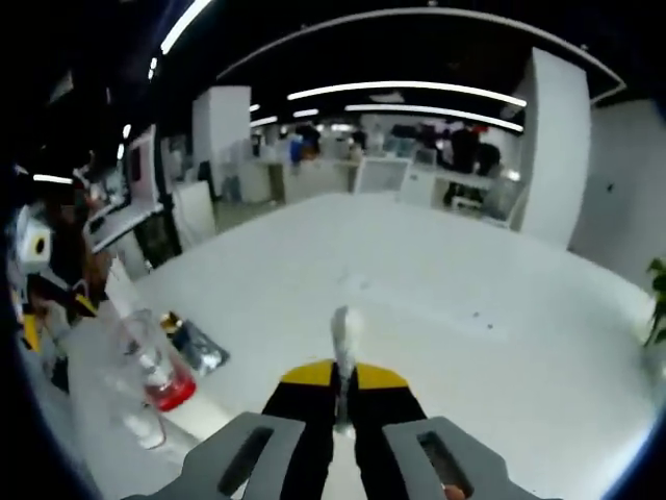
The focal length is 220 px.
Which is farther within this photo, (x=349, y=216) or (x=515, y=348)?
(x=349, y=216)

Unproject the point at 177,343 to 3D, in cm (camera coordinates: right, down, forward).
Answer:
(-25.7, 12.4, 24.6)

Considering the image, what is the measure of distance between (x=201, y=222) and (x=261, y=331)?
6.044ft

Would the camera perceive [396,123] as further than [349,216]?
Yes

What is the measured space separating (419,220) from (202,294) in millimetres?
655

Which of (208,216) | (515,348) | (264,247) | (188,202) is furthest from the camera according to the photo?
(208,216)

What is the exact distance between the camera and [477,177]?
7.589 ft

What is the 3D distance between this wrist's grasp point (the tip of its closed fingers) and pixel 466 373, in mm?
195

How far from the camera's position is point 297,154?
258.0cm

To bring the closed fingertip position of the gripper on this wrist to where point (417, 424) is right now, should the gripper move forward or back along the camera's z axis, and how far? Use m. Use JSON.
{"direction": "back", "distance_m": 0.077}

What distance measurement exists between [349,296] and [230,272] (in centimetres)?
26.1

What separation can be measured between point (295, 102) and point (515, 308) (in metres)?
5.28

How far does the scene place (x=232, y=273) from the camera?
1.379 feet

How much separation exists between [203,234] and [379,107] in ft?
13.21

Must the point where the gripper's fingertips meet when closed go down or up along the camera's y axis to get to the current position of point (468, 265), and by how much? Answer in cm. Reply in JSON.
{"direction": "up", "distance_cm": 4.7}

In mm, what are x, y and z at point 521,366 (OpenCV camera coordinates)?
(253, 151, 217)

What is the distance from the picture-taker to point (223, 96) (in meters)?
2.80

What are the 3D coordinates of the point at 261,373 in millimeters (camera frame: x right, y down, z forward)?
(-104, 138, 233)

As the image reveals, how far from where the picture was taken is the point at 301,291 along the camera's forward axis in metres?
0.38

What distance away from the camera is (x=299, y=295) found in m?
0.37

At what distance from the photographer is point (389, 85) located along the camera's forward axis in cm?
339.8

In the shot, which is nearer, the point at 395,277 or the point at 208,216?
the point at 395,277

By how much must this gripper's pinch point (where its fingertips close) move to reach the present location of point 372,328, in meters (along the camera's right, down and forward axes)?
(0.025, 0.040, 0.176)

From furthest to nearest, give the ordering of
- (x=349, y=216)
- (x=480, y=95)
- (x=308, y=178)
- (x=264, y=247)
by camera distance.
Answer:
(x=480, y=95) > (x=308, y=178) > (x=349, y=216) > (x=264, y=247)

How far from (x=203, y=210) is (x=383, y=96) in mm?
4031

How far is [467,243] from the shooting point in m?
0.56

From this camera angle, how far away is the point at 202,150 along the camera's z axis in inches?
124.91
